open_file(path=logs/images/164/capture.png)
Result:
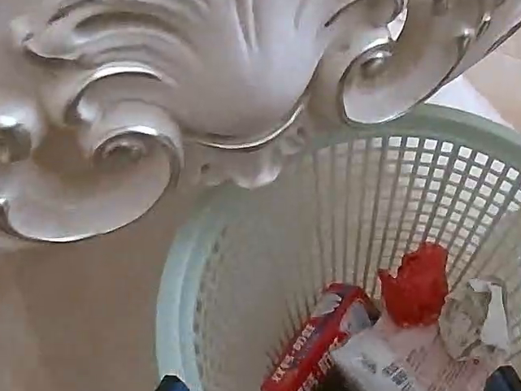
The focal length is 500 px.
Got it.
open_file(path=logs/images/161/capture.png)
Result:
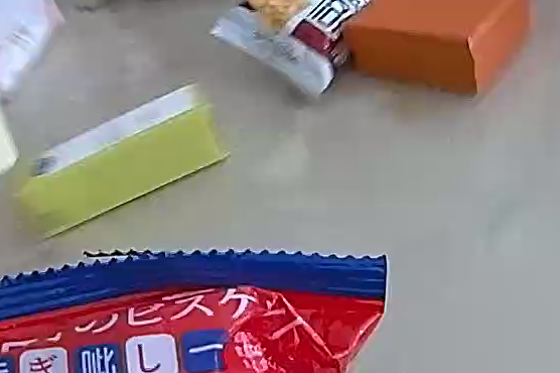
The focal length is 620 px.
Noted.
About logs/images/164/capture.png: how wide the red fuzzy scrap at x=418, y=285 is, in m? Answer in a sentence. Edge to edge, the red fuzzy scrap at x=418, y=285 spans 0.049 m.
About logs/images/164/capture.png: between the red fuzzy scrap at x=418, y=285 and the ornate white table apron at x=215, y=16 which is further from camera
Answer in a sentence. Looking at the red fuzzy scrap at x=418, y=285 and the ornate white table apron at x=215, y=16, the one further back is the red fuzzy scrap.
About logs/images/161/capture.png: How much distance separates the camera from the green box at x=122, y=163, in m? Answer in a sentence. The camera sees the green box at x=122, y=163 at a depth of 0.274 m.
